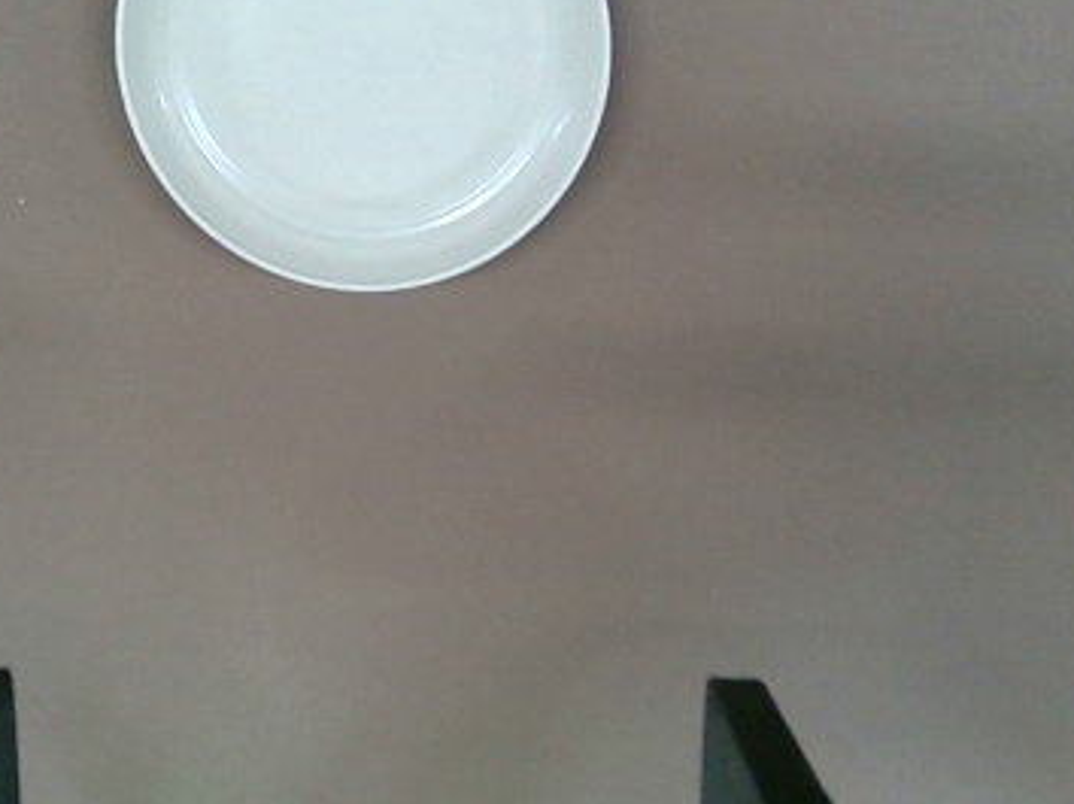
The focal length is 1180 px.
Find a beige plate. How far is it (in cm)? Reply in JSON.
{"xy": [368, 40], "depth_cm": 48.5}
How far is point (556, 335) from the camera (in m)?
0.536
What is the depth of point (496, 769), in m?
0.622
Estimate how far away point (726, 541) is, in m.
0.572
